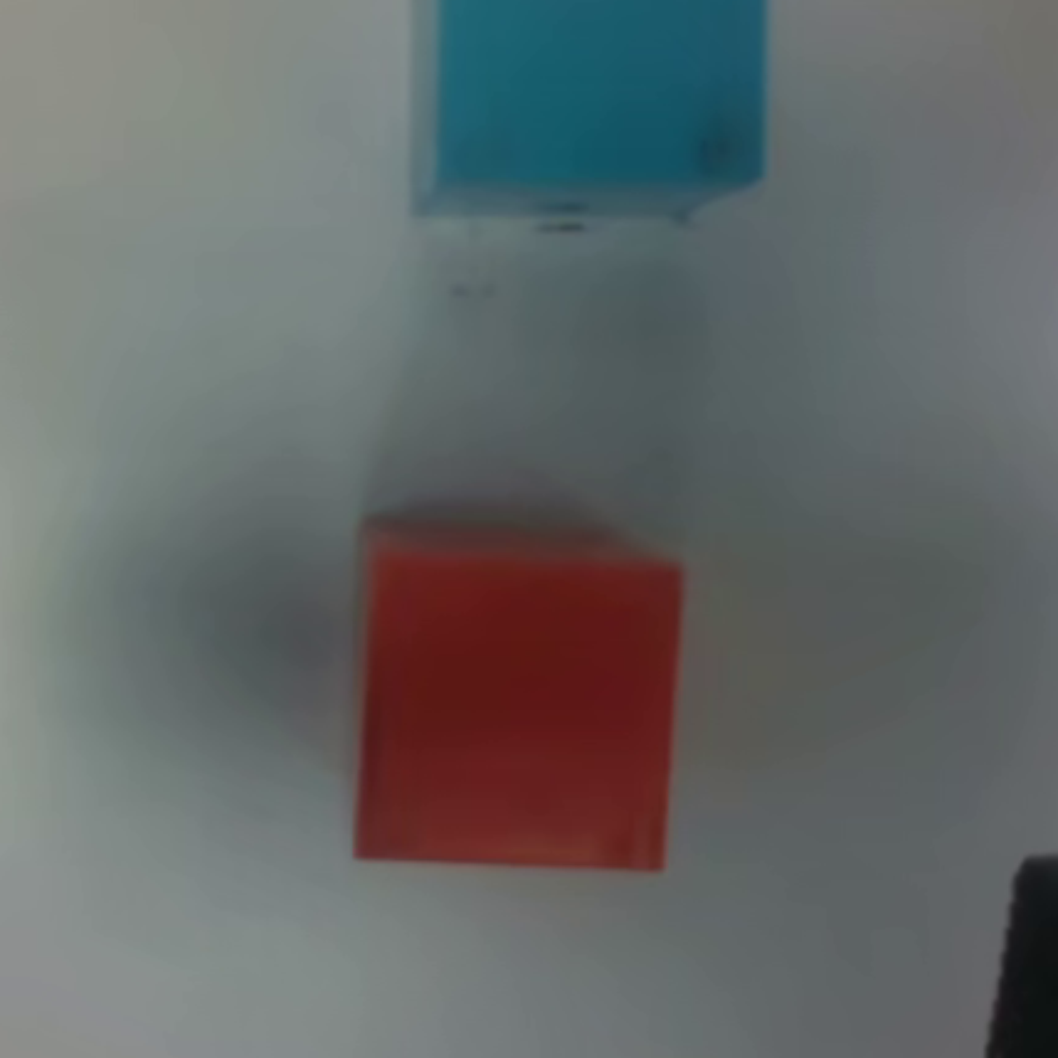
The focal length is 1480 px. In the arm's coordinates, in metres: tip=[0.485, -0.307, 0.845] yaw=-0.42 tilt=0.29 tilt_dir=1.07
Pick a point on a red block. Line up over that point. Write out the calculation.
Red block: at (519, 696)
Where the gripper would land: (373, 786)
Error right in the picture ≈ 0.017 m
Error up in the picture ≈ 0.011 m
Picture right, in the arm's axes = (cos(yaw), sin(yaw)) = (cos(-0.42), sin(-0.42)) = (0.913, -0.408)
Picture up, in the arm's axes = (-sin(yaw), cos(yaw)) = (0.408, 0.913)
Move = error right · picture right + error up · picture up = 0.017 · (0.913, -0.408) + 0.011 · (0.408, 0.913) = (0.020, 0.003) m
New position = tip + move = (0.485, -0.307) + (0.020, 0.003) = (0.505, -0.304) m
Length of the move = √(0.020² + 0.003²) = 0.02022 m
Lined up to begin with (within 0.02 m)? 0.02022 ≥ 0.02, so no
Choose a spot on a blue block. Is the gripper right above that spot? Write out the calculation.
Blue block: at (588, 92)
Where the gripper would land: (373, 786)
Error right in the picture ≈ 0.024 m
Error up in the picture ≈ 0.081 m
Picture right, in the arm's axes = (cos(yaw), sin(yaw)) = (cos(-0.42), sin(-0.42)) = (0.913, -0.408)
Picture up, in the arm's axes = (-sin(yaw), cos(yaw)) = (0.408, 0.913)
Move = error right · picture right + error up · picture up = 0.024 · (0.913, -0.408) + 0.081 · (0.408, 0.913) = (0.055, 0.064) m
New position = tip + move = (0.485, -0.307) + (0.055, 0.064) = (0.540, -0.243) m
Length of the move = √(0.055² + 0.064²) = 0.084 m
Lined up (within 0.02 m)? 0.084 ≥ 0.02, so no
